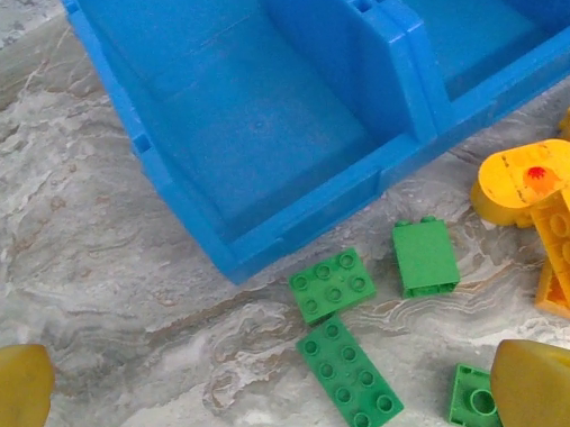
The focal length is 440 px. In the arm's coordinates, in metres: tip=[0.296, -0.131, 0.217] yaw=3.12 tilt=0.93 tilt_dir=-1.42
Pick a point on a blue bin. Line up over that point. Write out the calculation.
Blue bin: pixel (286, 71)
Where the gripper would land: (343, 400)
Offset right in the picture ~ -0.028 m
Offset up in the picture ~ 0.252 m
Picture right, in the arm's axes = (cos(yaw), sin(yaw)) = (cos(3.12), sin(3.12)) = (-1.000, 0.022)
Picture up, in the arm's axes = (-sin(yaw), cos(yaw)) = (-0.022, -1.000)
Move = offset right * picture right + offset up * picture up = -0.028 * (-1.000, 0.022) + 0.252 * (-0.022, -1.000) = (0.022, -0.253) m
Target = tip + move = (0.296, -0.131) + (0.022, -0.253) = (0.318, -0.384) m
Distance to move = sqrt(0.022**2 + (-0.253)**2) = 0.254 m
Lined up before the move (within 0.02 m)? 0.254 >= 0.02, so no
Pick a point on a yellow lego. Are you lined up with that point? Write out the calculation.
Yellow lego: pixel (521, 175)
Where the gripper would land: (343, 400)
Offset right in the picture ~ 0.116 m
Offset up in the picture ~ 0.121 m
Picture right, in the arm's axes = (cos(yaw), sin(yaw)) = (cos(3.12), sin(3.12)) = (-1.000, 0.022)
Picture up, in the arm's axes = (-sin(yaw), cos(yaw)) = (-0.022, -1.000)
Move = offset right * picture right + offset up * picture up = 0.116 * (-1.000, 0.022) + 0.121 * (-0.022, -1.000) = (-0.119, -0.118) m
Target = tip + move = (0.296, -0.131) + (-0.119, -0.118) = (0.177, -0.249) m
Distance to move = sqrt((-0.119)**2 + (-0.118)**2) = 0.168 m
Lined up (within 0.02 m)? 0.168 >= 0.02, so no
